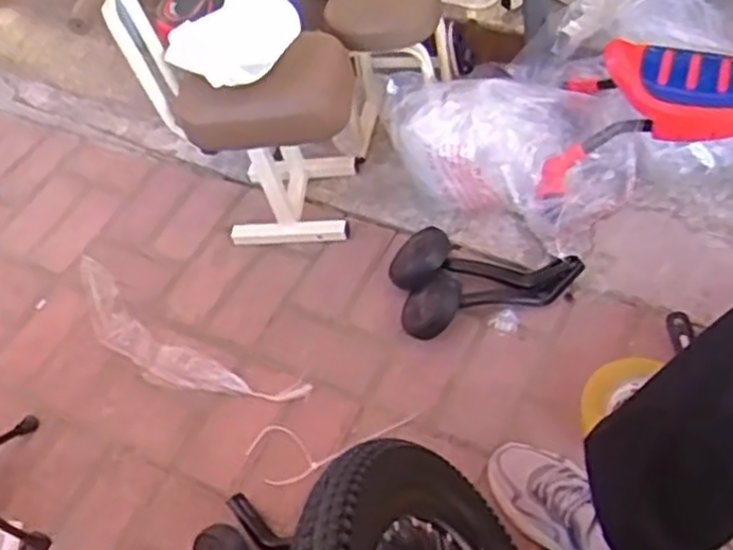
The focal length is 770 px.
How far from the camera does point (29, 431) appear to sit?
1158mm

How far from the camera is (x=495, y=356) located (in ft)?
3.72

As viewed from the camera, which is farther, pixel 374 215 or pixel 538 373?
pixel 374 215

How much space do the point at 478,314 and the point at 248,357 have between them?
35.6 centimetres

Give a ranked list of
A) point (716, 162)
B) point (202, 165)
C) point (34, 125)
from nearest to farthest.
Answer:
point (716, 162)
point (202, 165)
point (34, 125)

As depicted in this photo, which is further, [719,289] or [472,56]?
[472,56]

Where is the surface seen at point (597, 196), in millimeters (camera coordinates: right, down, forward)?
(338, -115, 1112)

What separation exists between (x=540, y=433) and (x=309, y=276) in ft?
1.47

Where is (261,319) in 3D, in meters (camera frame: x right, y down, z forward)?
(-0.168, 0.071, 1.233)

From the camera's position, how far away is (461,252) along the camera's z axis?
124.7 cm

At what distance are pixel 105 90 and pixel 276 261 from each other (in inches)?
26.17

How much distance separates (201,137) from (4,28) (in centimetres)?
110.3

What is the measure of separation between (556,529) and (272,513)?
0.38 m

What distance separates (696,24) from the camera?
1.17 metres

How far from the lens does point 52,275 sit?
4.378ft

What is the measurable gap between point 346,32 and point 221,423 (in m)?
0.62

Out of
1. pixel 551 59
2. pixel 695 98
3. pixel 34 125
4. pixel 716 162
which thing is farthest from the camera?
pixel 34 125

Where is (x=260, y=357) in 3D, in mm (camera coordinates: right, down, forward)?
(-162, 126, 1182)

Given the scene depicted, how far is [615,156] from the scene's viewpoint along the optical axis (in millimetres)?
1108

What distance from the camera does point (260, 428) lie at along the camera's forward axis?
1.10m

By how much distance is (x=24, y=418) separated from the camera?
1167 millimetres

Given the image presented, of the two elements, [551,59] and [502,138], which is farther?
[551,59]

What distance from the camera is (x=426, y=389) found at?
111.7 cm
